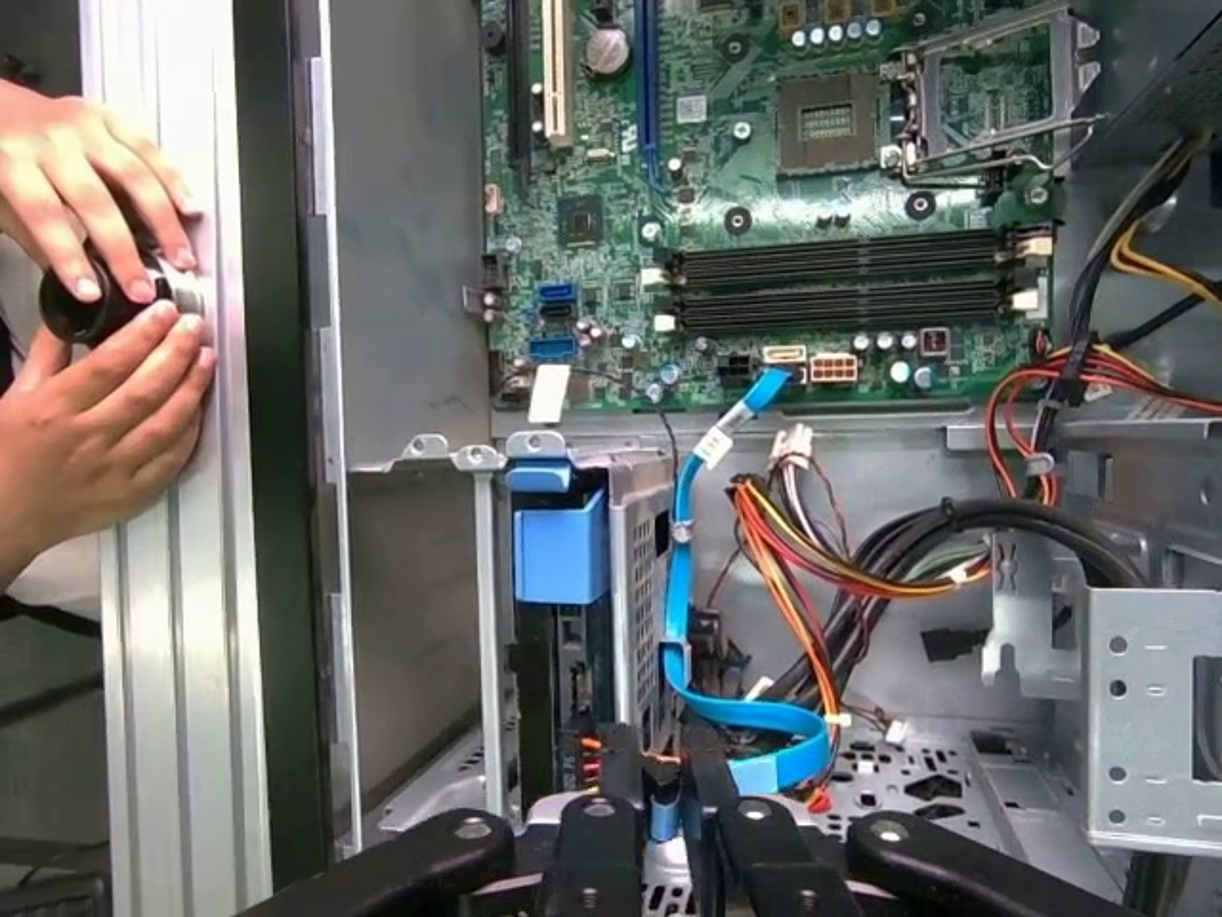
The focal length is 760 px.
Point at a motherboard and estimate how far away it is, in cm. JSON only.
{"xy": [718, 201], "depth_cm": 33.4}
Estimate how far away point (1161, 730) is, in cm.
17.0
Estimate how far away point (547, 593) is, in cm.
21.3
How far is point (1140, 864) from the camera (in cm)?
18.7
